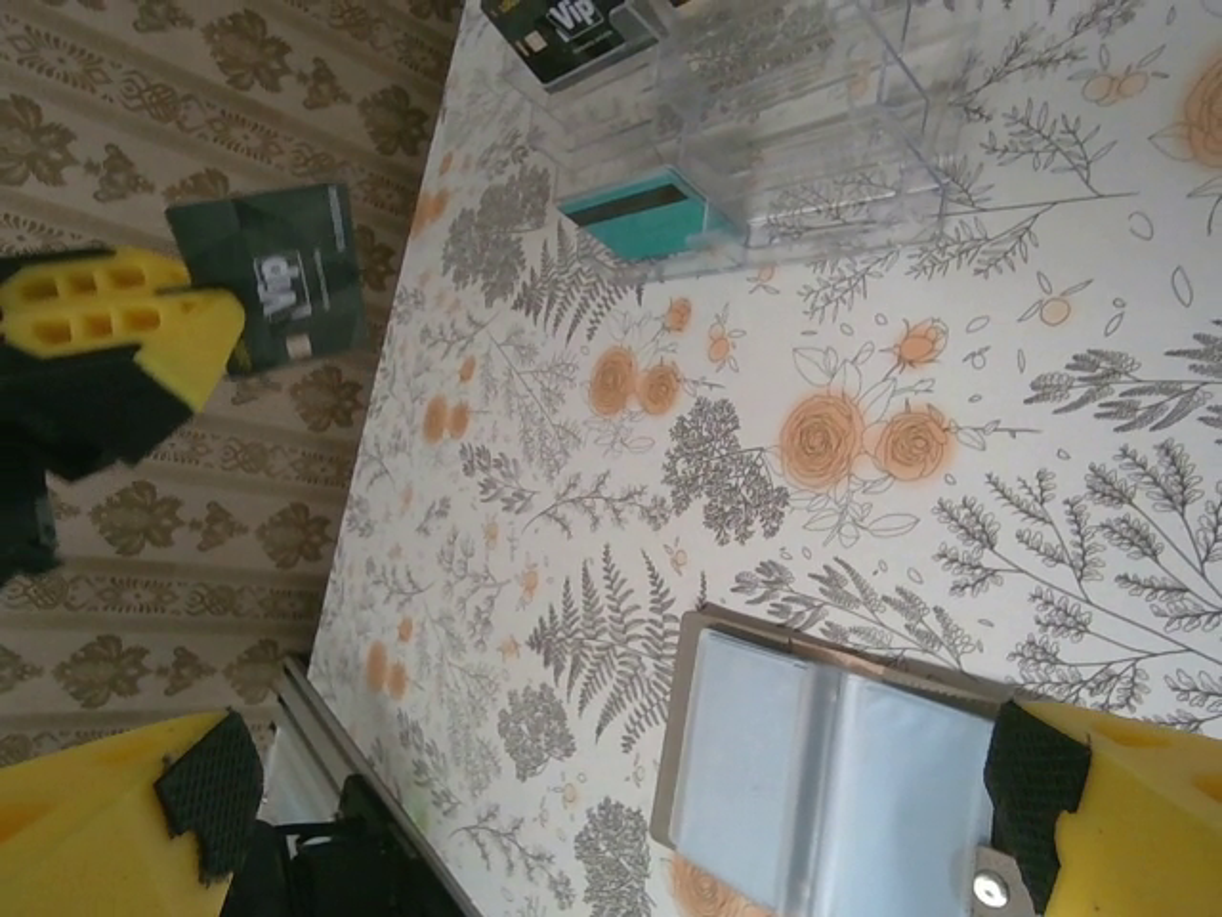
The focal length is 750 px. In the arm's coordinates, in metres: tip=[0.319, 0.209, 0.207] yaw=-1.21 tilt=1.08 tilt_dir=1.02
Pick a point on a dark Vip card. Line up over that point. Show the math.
Dark Vip card: pixel (287, 276)
Spot straight below the gripper: (1128, 715)
Error right in the picture ≈ -0.171 m
Error up in the picture ≈ 0.153 m
Picture right, in the arm's axes = (cos(yaw), sin(yaw)) = (cos(-1.21), sin(-1.21)) = (0.353, -0.936)
Picture up, in the arm's axes = (-sin(yaw), cos(yaw)) = (0.936, 0.353)
Move = error right * picture right + error up * picture up = -0.171 * (0.353, -0.936) + 0.153 * (0.936, 0.353) = (0.083, 0.214) m
Goal = tip + move = (0.319, 0.209) + (0.083, 0.214) = (0.402, 0.423) m
Distance to move = sqrt(0.083^2 + 0.214^2) = 0.230 m
Lined up already (within 0.02 m)? 0.230 >= 0.02, so no
